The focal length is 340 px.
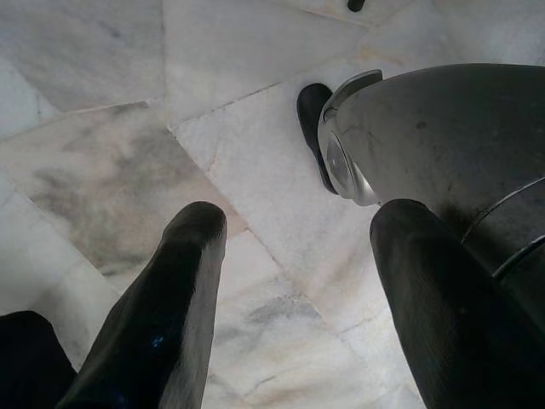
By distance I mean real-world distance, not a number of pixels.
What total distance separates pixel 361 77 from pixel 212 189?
0.950 feet

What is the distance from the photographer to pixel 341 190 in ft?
1.513

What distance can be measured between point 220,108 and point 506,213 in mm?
504

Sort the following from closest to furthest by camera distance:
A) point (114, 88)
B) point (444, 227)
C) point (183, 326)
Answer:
1. point (183, 326)
2. point (444, 227)
3. point (114, 88)

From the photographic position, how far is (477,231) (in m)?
0.088

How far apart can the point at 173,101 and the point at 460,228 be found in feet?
1.705

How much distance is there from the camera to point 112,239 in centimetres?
60.2

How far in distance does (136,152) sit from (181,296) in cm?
55.0

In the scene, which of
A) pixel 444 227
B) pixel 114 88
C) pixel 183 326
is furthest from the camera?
pixel 114 88

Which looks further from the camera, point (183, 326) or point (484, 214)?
point (484, 214)

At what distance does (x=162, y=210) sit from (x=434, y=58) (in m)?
0.493

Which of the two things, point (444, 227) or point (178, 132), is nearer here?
point (444, 227)

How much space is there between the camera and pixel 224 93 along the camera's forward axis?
21.07 inches

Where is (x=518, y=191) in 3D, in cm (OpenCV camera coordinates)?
(5.9, -0.4, 8.1)

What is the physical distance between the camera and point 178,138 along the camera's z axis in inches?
21.75

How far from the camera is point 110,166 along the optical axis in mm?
567

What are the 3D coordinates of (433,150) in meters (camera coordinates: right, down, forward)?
(0.049, -0.017, 0.105)

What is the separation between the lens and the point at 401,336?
0.087 meters

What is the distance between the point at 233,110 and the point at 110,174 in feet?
0.764

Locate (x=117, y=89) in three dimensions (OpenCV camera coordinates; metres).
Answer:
(-0.241, -0.183, 0.533)

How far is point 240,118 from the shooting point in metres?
0.546

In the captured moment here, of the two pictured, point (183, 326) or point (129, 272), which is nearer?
point (183, 326)

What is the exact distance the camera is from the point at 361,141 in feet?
0.528
